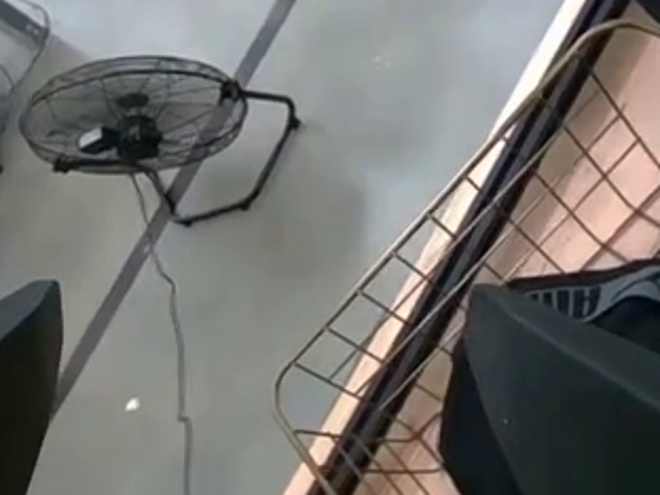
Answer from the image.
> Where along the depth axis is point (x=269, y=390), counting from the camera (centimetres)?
161.8 cm
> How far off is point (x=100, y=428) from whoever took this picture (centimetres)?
186.3 cm
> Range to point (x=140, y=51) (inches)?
94.7 in
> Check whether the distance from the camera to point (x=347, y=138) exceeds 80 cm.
yes
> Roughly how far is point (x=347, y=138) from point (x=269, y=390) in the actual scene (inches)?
25.8 in
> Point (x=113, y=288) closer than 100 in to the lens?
yes
